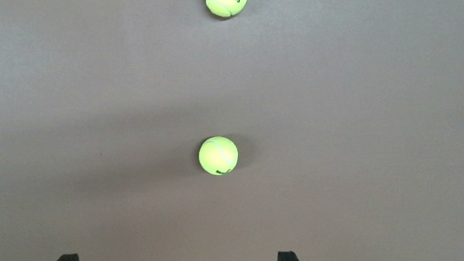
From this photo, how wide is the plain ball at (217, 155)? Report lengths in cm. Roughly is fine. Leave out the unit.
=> 7
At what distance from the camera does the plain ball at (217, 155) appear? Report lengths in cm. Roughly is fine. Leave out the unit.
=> 56
